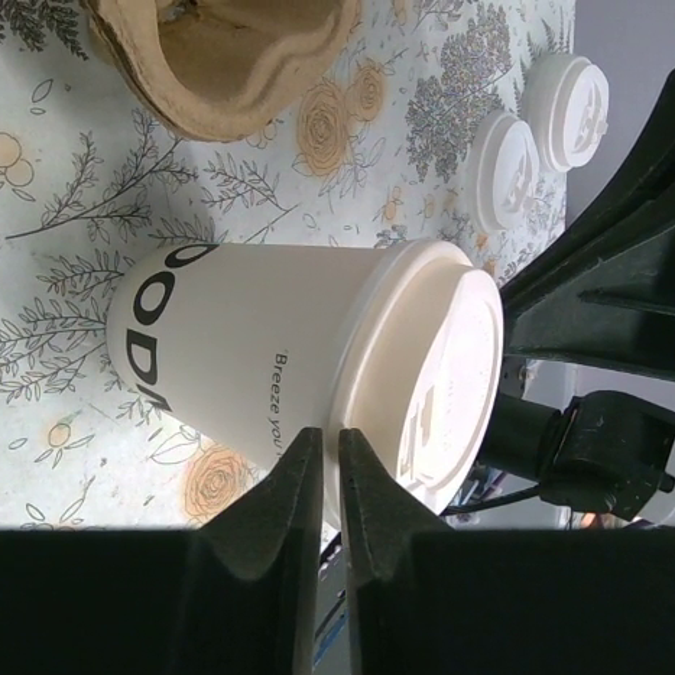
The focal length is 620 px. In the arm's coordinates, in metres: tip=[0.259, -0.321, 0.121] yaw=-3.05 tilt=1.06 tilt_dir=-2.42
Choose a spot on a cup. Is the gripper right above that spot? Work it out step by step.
Cup: pixel (276, 340)
Going straight down, the gripper lands at: (64, 346)
Offset right in the image ≈ 0.010 m
Offset up in the image ≈ 0.015 m
Image right, in the arm's axes = (cos(yaw), sin(yaw)) = (cos(-3.05), sin(-3.05)) = (-0.996, -0.091)
Image up, in the arm's axes = (-sin(yaw), cos(yaw)) = (0.091, -0.996)
Move = offset right * image right + offset up * image up = 0.010 * (-0.996, -0.091) + 0.015 * (0.091, -0.996) = (-0.009, -0.016) m
Goal = tip + move = (0.259, -0.321) + (-0.009, -0.016) = (0.250, -0.337) m
Length of the move = sqrt((-0.009)^2 + (-0.016)^2) = 0.018 m
Lined up (within 0.02 m)? 0.018 < 0.02, so yes
